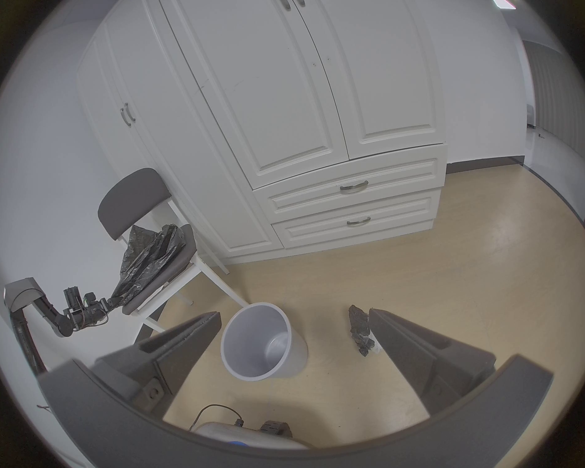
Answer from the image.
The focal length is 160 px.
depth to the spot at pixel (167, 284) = 18.3 in
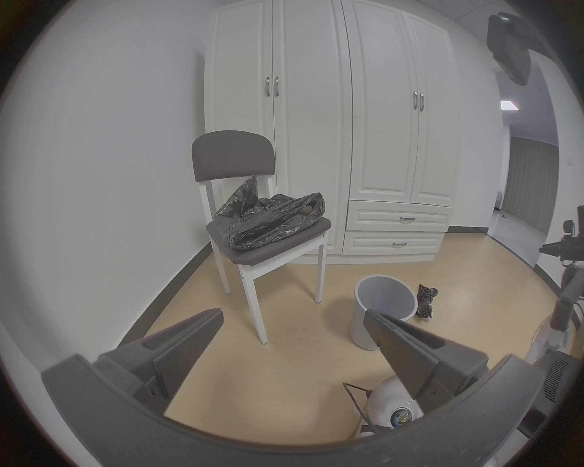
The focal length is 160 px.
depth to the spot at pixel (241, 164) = 25.2 in
